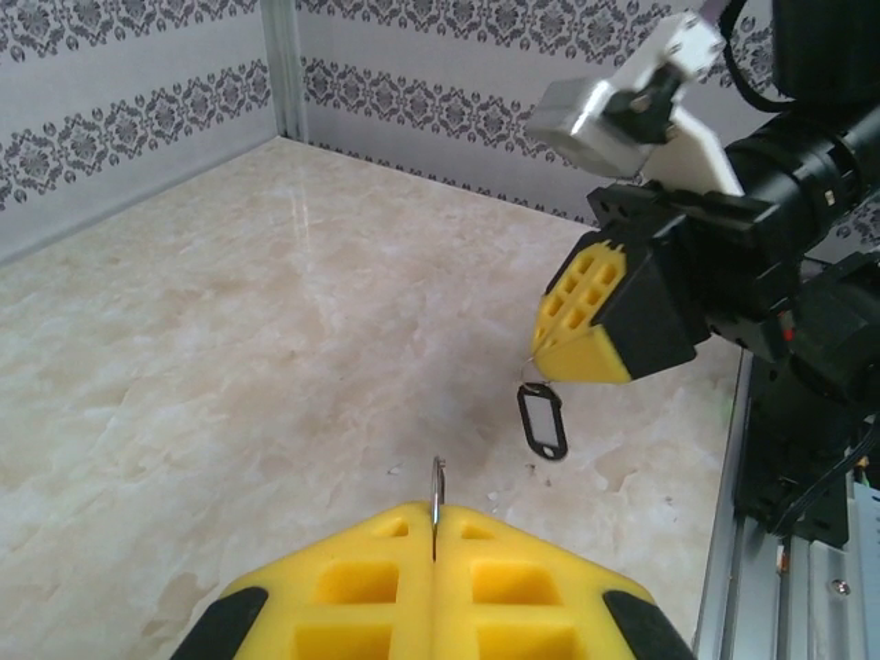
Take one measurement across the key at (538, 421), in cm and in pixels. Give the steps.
True size ~ 2.0 cm
Edge pixels: (523, 425), (562, 417)
Size in pixels = sqrt((562 - 523)**2 + (425 - 417)**2) = 40 px
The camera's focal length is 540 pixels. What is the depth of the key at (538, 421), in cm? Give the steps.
Distance from the camera = focal length * true size / size in pixels = 540 * 2.0 / 40 = 27.0 cm
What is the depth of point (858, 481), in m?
0.408
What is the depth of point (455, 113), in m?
0.768
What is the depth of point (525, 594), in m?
0.074
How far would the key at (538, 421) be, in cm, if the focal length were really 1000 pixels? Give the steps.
Distance from the camera = focal length * true size / size in pixels = 1000 * 2.0 / 40 = 50.0 cm
